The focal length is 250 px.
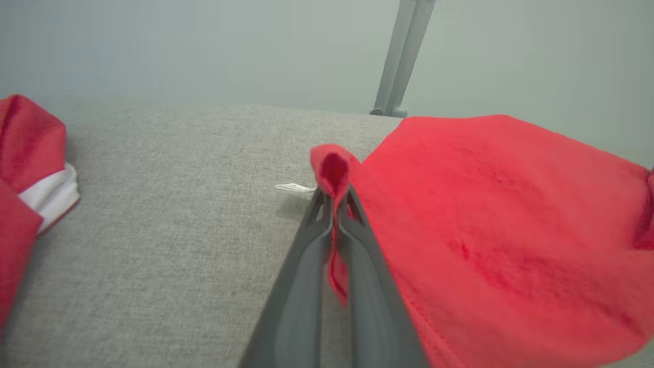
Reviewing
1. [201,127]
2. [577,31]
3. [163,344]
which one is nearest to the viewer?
[163,344]

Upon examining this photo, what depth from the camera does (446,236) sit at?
5.81 inches

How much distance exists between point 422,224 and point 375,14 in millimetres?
466

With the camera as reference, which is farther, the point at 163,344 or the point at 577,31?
the point at 577,31

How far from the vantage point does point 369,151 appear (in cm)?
21.8

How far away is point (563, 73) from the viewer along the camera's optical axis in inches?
20.27

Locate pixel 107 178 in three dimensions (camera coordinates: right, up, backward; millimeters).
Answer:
(-144, -1, -159)

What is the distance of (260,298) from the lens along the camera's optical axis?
11.6cm

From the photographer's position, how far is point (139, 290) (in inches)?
4.40

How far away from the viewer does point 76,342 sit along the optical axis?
0.308ft

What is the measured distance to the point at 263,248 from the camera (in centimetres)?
13.5

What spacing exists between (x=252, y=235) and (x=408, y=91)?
21.05 inches

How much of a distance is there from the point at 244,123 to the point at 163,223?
0.12 meters

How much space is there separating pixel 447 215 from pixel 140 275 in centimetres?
17.3

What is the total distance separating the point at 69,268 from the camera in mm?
114

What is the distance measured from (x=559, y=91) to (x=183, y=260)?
766 millimetres

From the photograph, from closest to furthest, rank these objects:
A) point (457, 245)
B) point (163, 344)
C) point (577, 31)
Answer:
point (163, 344)
point (457, 245)
point (577, 31)

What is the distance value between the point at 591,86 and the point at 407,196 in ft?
2.24

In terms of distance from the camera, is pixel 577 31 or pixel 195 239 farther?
pixel 577 31

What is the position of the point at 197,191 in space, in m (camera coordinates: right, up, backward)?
(-0.083, -0.010, -0.160)

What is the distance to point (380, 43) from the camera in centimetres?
51.0

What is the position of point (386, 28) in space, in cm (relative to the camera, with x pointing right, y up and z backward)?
(11.8, 29.3, -49.2)

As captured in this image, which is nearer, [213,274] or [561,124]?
[213,274]
